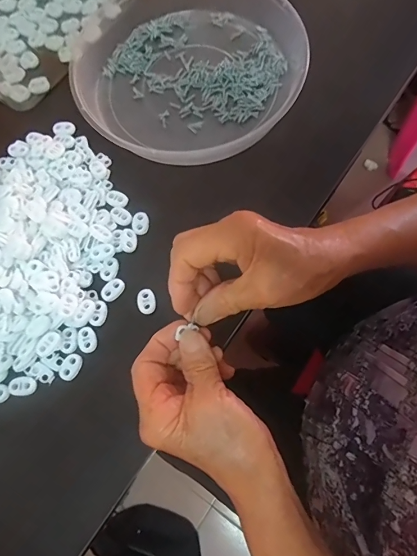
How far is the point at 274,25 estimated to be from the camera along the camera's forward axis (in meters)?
0.420

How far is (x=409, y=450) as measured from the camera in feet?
0.825

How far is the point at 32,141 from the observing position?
410 mm

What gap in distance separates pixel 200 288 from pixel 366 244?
0.120m

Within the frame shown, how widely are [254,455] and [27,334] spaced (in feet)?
0.694

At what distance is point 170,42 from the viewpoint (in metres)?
0.443

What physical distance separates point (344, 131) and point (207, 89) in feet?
0.503

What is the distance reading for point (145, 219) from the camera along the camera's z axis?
367 millimetres

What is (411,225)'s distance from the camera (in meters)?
0.265

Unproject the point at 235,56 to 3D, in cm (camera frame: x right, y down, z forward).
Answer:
(3.1, -24.4, 42.4)

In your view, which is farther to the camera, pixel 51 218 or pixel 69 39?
pixel 69 39

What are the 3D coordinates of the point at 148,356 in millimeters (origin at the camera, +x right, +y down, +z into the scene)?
(-40, 53, 256)

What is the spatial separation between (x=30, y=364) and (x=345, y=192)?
1.131m

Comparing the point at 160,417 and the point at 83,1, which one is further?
the point at 83,1

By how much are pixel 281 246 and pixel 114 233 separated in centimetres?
18.8

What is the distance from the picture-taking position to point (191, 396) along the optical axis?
235 mm

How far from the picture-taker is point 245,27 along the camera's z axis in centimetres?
43.8

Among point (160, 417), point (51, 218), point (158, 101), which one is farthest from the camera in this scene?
point (158, 101)

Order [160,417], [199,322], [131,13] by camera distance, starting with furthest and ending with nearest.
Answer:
[131,13] → [199,322] → [160,417]

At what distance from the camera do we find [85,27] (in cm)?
46.2

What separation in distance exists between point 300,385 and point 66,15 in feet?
1.812

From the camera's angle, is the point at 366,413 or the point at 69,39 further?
the point at 69,39

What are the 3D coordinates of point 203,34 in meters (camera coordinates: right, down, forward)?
(-0.004, -0.277, 0.441)
